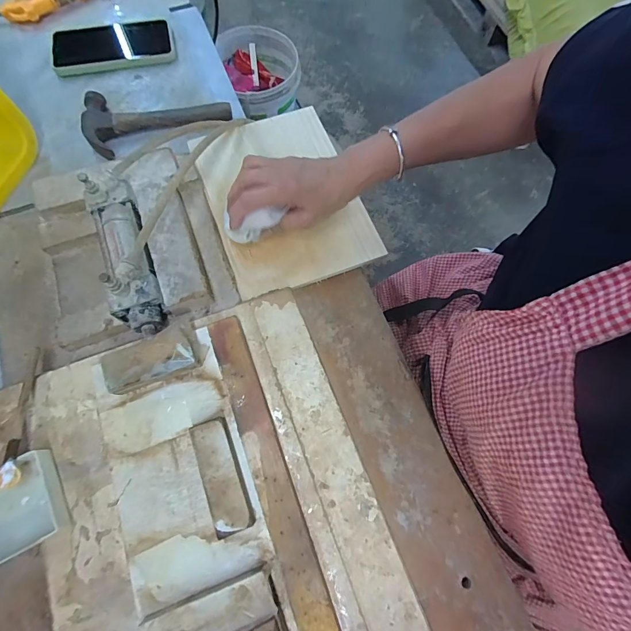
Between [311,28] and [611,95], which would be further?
[311,28]

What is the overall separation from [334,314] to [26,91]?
53.7 cm

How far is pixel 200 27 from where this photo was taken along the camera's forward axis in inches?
21.50

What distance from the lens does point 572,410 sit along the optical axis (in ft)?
0.58

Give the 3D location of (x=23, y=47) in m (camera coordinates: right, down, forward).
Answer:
(-0.428, -0.392, 0.515)

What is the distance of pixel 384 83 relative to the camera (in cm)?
141.9

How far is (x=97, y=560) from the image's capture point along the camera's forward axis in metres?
0.29

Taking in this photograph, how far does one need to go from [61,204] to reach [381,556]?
18.12 inches

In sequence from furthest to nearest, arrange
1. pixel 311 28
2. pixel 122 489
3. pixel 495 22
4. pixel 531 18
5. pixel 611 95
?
1. pixel 311 28
2. pixel 495 22
3. pixel 531 18
4. pixel 122 489
5. pixel 611 95

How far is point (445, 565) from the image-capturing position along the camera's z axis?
31.7 cm

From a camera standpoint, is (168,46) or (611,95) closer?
(611,95)

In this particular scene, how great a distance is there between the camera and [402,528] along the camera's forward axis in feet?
1.07

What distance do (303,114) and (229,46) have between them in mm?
955

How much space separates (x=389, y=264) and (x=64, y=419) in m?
1.01

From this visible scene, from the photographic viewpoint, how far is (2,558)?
28.4cm

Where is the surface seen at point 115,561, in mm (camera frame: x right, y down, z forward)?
(-167, 205, 293)

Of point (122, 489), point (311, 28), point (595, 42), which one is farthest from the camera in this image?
point (311, 28)

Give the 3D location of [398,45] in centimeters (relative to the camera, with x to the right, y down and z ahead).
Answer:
(35.1, -114.4, 148.8)

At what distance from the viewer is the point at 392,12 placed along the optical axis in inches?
61.20

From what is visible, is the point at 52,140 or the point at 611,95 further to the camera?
the point at 52,140

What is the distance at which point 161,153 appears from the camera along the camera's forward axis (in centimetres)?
39.6

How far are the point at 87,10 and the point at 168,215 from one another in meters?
0.47

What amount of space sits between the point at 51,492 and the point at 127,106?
0.48m
